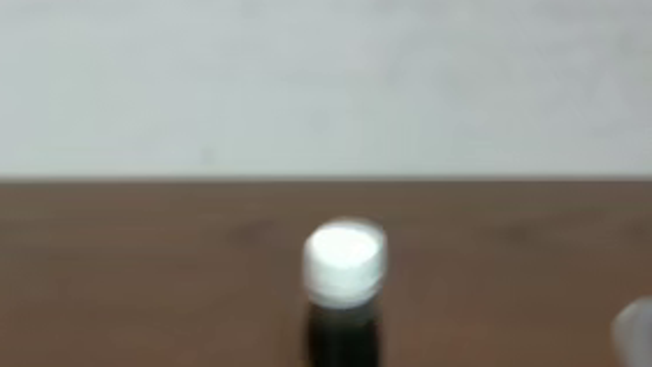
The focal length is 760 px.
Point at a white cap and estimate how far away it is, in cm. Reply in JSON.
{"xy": [349, 242], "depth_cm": 29.6}
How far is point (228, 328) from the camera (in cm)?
44.4
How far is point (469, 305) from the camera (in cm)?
47.4
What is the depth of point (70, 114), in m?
0.59
